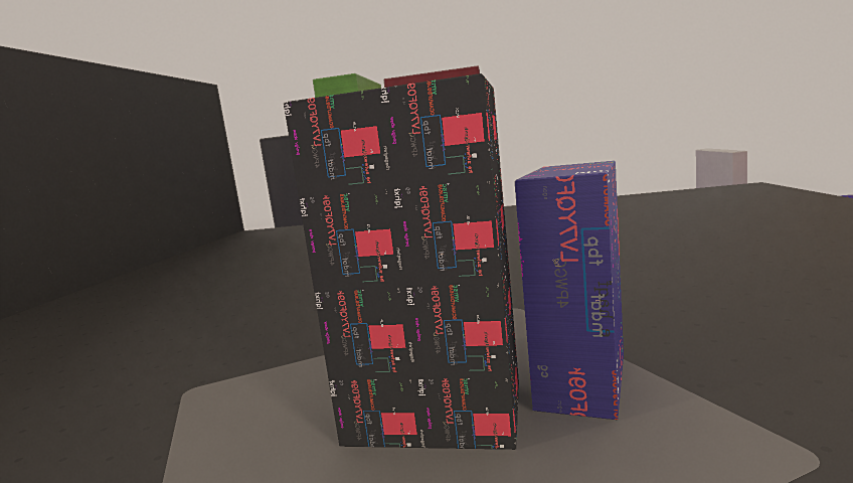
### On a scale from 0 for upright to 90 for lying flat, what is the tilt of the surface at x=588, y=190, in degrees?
About 0°.

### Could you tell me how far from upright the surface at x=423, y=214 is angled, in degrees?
About 0°.

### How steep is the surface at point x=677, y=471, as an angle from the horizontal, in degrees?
About 0°.

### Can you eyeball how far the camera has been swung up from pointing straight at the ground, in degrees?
About 79°.

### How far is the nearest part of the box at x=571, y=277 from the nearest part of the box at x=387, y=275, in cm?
About 1cm.

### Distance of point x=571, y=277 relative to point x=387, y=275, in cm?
About 11cm.

